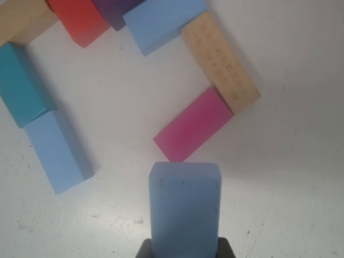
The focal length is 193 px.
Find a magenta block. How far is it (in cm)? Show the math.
Position in the image: (193, 124)
Edge pixels: (164, 153), (223, 100)
Apparent size = √((223 - 164)² + (153 - 100)²) = 79 px
Actual size ≈ 5.7 cm
Distance = focal length · actual size / apparent size = 193 · 5.7 / 79 = 13.9 cm
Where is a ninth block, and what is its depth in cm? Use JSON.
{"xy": [184, 209], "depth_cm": 7.3}
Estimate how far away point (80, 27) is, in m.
0.15
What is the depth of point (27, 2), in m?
0.15
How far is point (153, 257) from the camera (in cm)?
7.9
